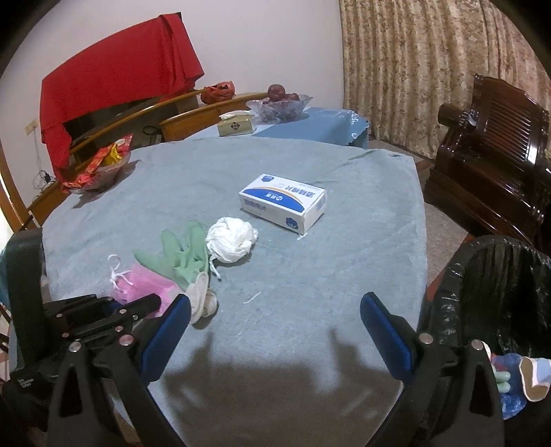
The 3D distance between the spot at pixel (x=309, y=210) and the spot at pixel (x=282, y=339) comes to 138 millimetres.
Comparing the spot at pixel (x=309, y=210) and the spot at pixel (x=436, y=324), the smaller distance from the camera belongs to the spot at pixel (x=436, y=324).
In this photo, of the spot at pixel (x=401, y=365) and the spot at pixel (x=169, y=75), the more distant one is the spot at pixel (x=169, y=75).
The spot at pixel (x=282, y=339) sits 159 millimetres from the camera.
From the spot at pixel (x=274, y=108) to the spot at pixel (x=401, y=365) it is 793 millimetres.
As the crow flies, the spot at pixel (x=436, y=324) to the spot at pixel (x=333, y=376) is 90 millimetres.
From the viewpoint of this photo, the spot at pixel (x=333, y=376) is 125 millimetres away.
